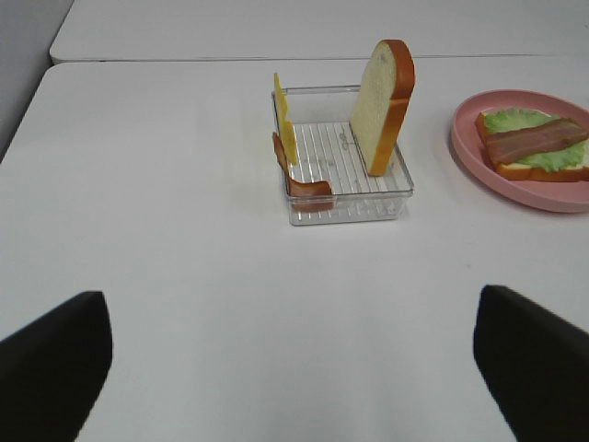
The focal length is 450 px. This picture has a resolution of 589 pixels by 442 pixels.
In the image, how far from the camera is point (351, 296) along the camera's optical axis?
430mm

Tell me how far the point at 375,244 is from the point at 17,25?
1.802ft

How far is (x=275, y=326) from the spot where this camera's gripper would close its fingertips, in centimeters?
29.7

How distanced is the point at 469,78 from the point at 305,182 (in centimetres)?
34.4

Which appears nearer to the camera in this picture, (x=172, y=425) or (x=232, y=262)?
(x=172, y=425)

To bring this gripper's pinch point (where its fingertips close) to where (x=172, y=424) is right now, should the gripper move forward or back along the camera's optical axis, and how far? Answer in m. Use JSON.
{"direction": "forward", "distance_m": 0.228}

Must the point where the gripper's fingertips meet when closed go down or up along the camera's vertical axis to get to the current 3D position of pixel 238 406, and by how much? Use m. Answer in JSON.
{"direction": "down", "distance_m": 0.130}

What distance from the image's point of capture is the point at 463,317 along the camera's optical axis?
0.421m

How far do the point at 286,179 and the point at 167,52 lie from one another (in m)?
0.358

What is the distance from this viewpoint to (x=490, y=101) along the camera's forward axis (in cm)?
62.1

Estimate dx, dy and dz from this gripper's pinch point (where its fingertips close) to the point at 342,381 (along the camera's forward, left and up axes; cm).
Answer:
(25.5, -4.1, -11.7)

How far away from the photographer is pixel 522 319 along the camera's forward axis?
100 millimetres

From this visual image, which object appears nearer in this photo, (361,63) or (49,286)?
(49,286)

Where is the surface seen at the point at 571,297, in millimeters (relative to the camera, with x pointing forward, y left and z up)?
(440, -268, -93)

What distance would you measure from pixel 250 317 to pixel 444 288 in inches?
7.39

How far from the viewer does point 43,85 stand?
0.635 metres

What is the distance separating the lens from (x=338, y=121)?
0.612 meters

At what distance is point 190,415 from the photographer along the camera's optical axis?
1.160 ft

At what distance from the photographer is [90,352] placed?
0.109 metres

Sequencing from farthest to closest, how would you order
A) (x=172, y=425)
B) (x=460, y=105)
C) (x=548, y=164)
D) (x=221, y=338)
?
(x=460, y=105), (x=548, y=164), (x=221, y=338), (x=172, y=425)

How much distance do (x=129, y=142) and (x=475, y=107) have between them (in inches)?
17.86

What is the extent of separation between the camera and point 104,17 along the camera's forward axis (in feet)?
2.536

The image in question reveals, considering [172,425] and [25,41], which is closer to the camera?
[172,425]

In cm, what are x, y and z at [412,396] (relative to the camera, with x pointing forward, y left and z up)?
(37.0, -9.7, -15.8)

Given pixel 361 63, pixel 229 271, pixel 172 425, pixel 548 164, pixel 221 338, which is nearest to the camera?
pixel 172 425

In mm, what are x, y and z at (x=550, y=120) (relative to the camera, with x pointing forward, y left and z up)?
(585, -329, 103)

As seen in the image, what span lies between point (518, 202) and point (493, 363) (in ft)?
1.515
